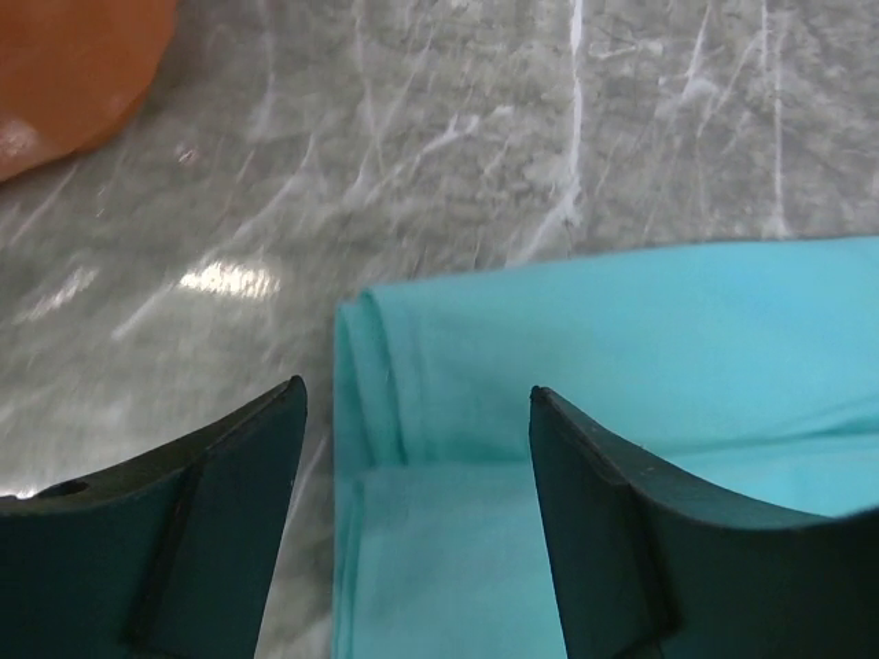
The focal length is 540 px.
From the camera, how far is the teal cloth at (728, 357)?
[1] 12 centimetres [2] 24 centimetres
2
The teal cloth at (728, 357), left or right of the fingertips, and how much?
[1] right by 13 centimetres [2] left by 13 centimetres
1
